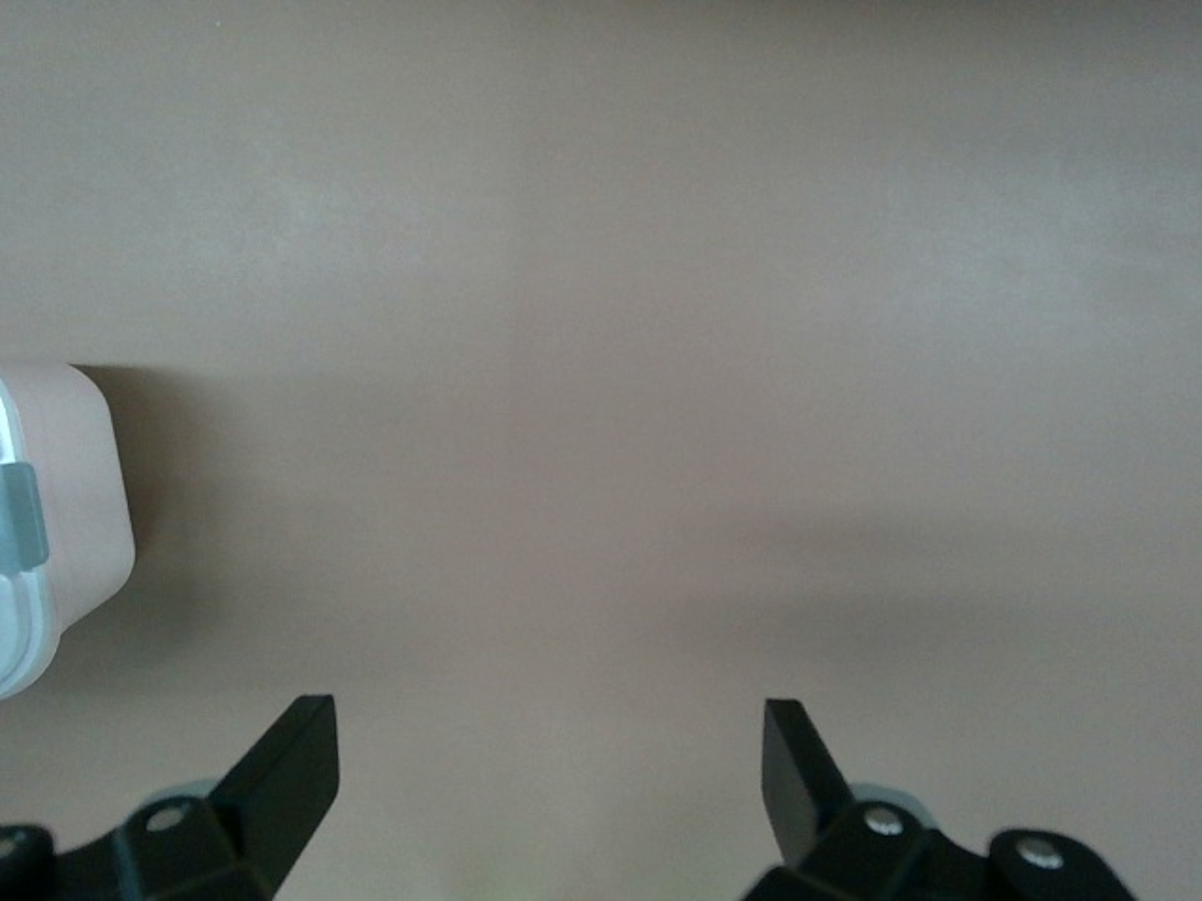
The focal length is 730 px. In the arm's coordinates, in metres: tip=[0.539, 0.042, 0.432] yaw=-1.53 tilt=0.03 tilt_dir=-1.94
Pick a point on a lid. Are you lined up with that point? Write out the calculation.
Lid: at (27, 609)
Where the gripper would land: (572, 459)
Offset right in the picture: about -0.337 m
Offset up in the picture: about -0.069 m
Picture right, in the arm's axes = (cos(yaw), sin(yaw)) = (cos(-1.53), sin(-1.53)) = (0.041, -0.999)
Picture up, in the arm's axes = (-sin(yaw), cos(yaw)) = (0.999, 0.041)
Move = offset right * picture right + offset up * picture up = -0.337 * (0.041, -0.999) + (-0.069) * (0.999, 0.041) = (-0.083, 0.334) m
New position = tip + move = (0.539, 0.042) + (-0.083, 0.334) = (0.456, 0.376) m
Distance to move = sqrt((-0.083)^2 + 0.334^2) = 0.344 m
Lined up (within 0.02 m)? 0.344 >= 0.02, so no
